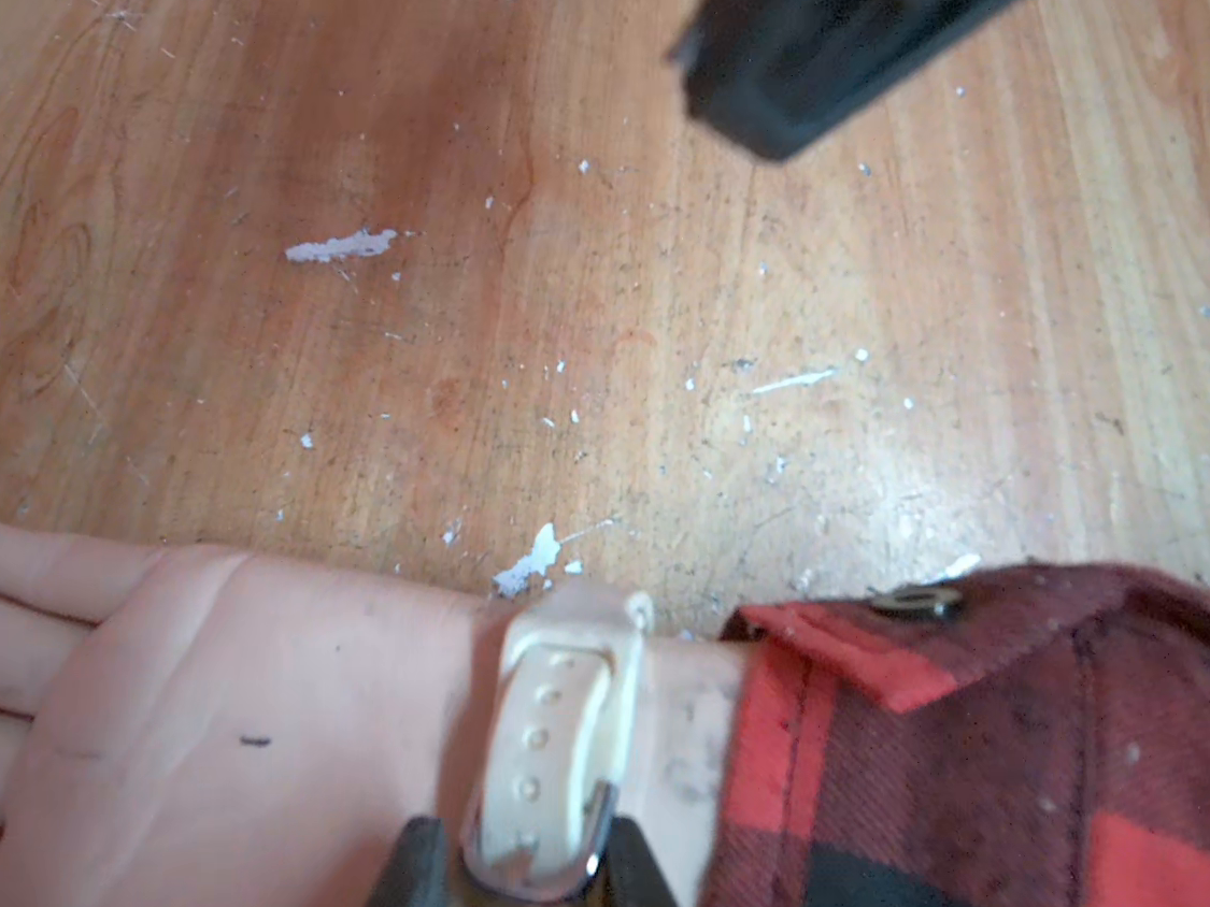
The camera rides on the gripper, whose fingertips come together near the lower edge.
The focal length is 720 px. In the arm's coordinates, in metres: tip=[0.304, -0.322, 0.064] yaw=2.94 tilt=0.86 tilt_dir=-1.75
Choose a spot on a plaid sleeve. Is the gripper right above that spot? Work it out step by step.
Plaid sleeve: pixel (1083, 838)
Where the gripper would land: (520, 852)
Offset right in the image ≈ 0.072 m
Offset up in the image ≈ 0.002 m
Image right, in the arm's axes = (cos(yaw), sin(yaw)) = (cos(2.94), sin(2.94)) = (-0.980, 0.200)
Image up, in the arm's axes = (-sin(yaw), cos(yaw)) = (-0.200, -0.980)
Move = offset right * image right + offset up * image up = 0.072 * (-0.980, 0.200) + 0.002 * (-0.200, -0.980) = (-0.071, 0.012) m
New position = tip + move = (0.304, -0.322) + (-0.071, 0.012) = (0.233, -0.310) m
Length of the move = sqrt((-0.071)^2 + 0.012^2) = 0.072 m
Lined up (within 0.02 m)? 0.072 >= 0.02, so no
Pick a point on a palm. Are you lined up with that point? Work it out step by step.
Palm: pixel (209, 763)
Where the gripper would land: (520, 852)
Offset right in the image ≈ -0.050 m
Offset up in the image ≈ 0.011 m
Image right, in the arm's axes = (cos(yaw), sin(yaw)) = (cos(2.94), sin(2.94)) = (-0.980, 0.200)
Image up, in the arm's axes = (-sin(yaw), cos(yaw)) = (-0.200, -0.980)
Move = offset right * image right + offset up * image up = -0.050 * (-0.980, 0.200) + 0.011 * (-0.200, -0.980) = (0.047, -0.021) m
New position = tip + move = (0.304, -0.322) + (0.047, -0.021) = (0.351, -0.343) m
Length of the move = sqrt(0.047^2 + (-0.021)^2) = 0.051 m
Lined up (within 0.02 m)? 0.051 >= 0.02, so no
